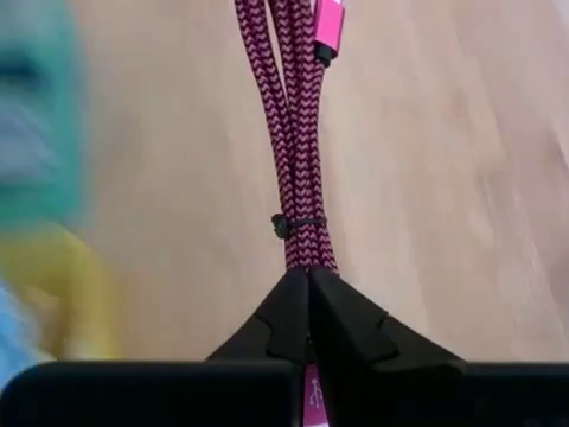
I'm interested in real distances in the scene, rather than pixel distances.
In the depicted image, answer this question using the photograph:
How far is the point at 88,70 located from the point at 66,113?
3.9 cm

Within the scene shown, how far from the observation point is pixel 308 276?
96mm

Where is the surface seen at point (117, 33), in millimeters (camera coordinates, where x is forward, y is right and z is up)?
(290, -129, 139)

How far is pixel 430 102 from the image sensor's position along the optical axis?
30.6 cm

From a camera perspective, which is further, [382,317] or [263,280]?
[263,280]

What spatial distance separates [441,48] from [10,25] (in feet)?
1.119

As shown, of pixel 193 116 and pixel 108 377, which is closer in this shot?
pixel 108 377

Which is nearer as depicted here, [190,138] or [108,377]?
[108,377]

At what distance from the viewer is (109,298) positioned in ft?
0.753

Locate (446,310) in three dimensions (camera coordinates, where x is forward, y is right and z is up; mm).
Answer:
(256, 106, -64)

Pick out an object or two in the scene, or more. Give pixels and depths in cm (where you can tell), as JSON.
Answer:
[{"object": "pink plug", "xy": [327, 24], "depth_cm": 11.6}, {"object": "thin black tie", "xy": [299, 223]}]

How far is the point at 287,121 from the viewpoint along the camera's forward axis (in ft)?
0.377

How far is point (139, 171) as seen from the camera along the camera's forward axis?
0.846 ft

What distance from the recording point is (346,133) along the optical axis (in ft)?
0.944

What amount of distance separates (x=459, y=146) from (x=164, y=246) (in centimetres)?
22.8

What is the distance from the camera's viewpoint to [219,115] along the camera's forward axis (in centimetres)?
27.9

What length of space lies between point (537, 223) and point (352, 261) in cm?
14.3

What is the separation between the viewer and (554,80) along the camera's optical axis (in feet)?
1.077
